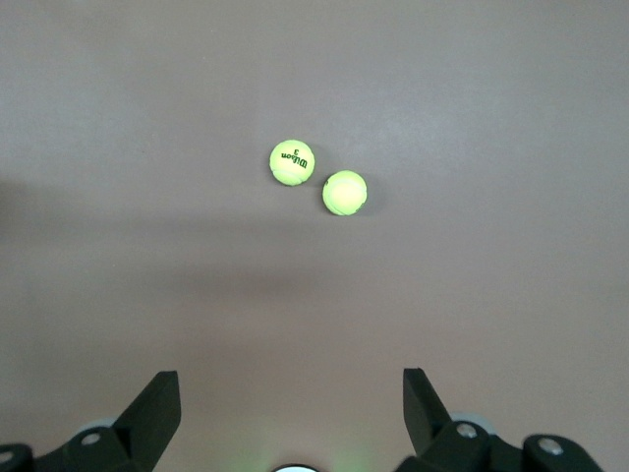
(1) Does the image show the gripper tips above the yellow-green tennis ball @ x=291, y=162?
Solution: no
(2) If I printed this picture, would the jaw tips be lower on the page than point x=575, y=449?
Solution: no
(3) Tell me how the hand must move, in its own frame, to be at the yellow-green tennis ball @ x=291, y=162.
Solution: left: 0.9 in, then up: 4.8 in, then forward: 16.1 in
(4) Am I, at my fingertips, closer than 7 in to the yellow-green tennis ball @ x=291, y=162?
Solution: no
